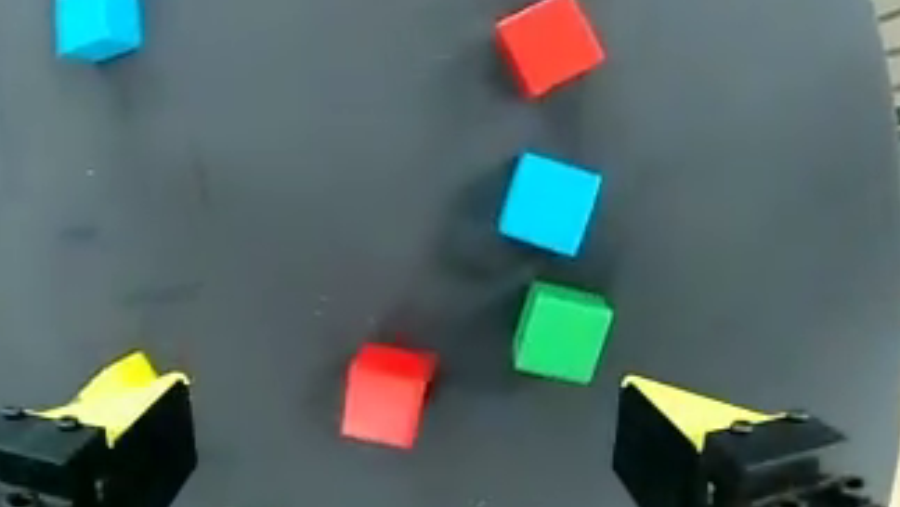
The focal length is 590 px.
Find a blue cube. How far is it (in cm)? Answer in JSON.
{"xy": [550, 201], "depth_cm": 20.4}
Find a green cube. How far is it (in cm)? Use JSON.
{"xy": [561, 327], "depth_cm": 20.5}
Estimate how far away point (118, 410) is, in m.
0.09
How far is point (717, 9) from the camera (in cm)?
22.0
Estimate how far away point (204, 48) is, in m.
0.26
